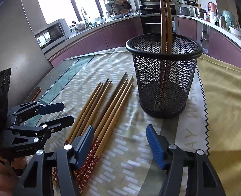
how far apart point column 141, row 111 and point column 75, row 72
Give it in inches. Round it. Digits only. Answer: 11
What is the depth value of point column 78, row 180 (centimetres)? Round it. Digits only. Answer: 10
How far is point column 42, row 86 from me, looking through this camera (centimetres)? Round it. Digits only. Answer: 35
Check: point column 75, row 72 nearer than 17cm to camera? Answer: no
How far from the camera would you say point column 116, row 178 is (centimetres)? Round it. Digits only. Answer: 10
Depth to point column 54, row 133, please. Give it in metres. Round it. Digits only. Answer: 0.17
